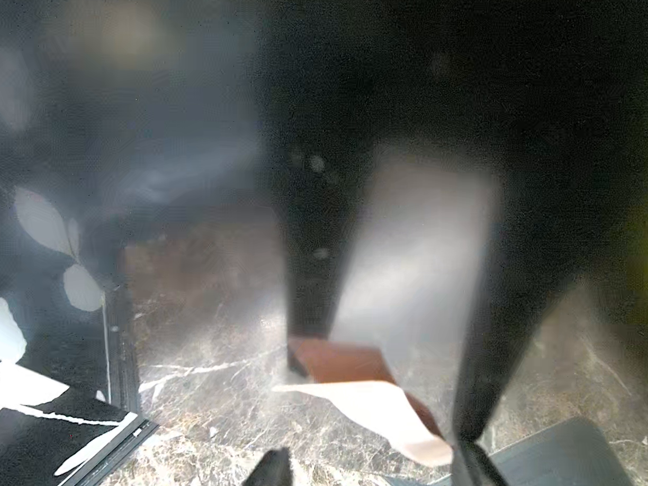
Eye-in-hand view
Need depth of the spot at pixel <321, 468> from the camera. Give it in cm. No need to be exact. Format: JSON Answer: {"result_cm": 33}
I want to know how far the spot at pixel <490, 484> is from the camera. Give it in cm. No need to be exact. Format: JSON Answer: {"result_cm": 7}
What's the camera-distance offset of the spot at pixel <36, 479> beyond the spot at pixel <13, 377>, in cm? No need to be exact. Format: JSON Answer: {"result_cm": 6}
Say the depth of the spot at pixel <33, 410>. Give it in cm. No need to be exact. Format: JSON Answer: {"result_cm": 32}
